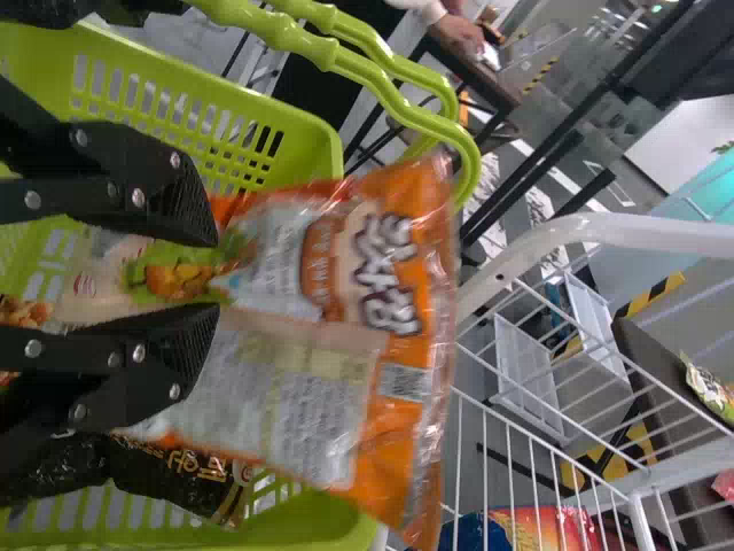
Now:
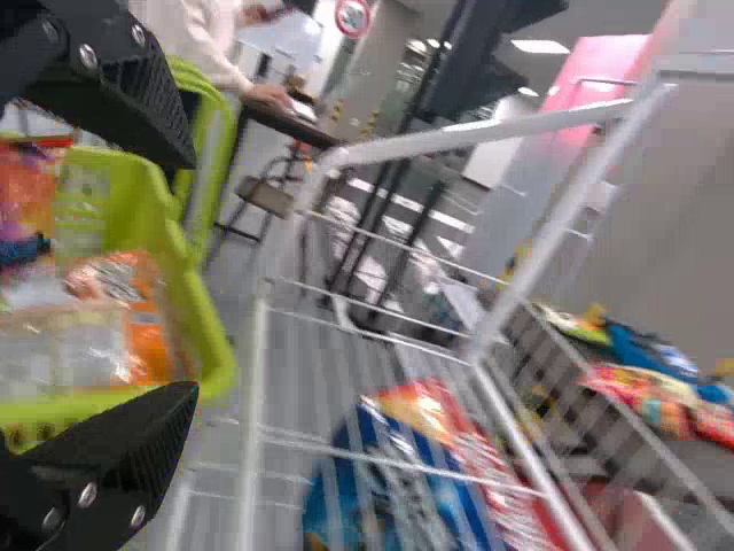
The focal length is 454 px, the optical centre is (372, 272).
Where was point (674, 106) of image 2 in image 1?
out of view
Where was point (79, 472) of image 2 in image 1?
on the gripper
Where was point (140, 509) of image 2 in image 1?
on the gripper
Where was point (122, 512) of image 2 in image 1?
on the gripper
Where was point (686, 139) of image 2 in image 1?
out of view
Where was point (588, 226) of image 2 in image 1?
out of view
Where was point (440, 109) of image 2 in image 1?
[645, 89]
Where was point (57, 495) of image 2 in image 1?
on the gripper
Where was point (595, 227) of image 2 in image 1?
out of view
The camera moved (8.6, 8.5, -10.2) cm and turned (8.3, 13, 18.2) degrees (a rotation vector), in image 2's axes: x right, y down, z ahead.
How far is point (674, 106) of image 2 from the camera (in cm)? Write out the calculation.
Same point in image 1: out of view, so can't triangulate
Estimated depth ≈ 159.3 cm
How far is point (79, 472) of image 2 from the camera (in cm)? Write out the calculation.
Same point in image 1: it moves with the camera, so can't triangulate
Estimated depth ≈ 10.5 cm
